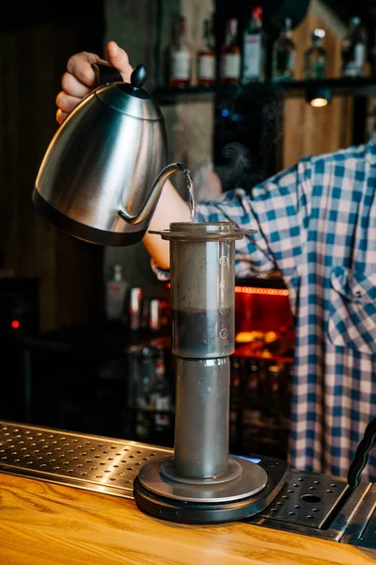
the depth at the stainless steel kettle @ 106,163?
a) 3.9 feet b) 1.0 feet c) 2.0 feet
a

Please identify which of the plaid shirt sleeve @ 266,217 and pixel 209,452 is nearest the camera.
a) pixel 209,452 b) the plaid shirt sleeve @ 266,217
a

Pixel 75,454 and pixel 328,389: which one is nearer to the camera?
a) pixel 328,389 b) pixel 75,454
b

Does pixel 256,246 appear closer to the camera than the kettle lid @ 131,96 in this picture?
a) Yes b) No
b

What's the spatial distance between the plaid shirt sleeve @ 266,217 and the stainless steel kettle @ 106,163?
a) 5.9 feet b) 1.7 feet c) 3.2 feet d) 1.0 feet
b

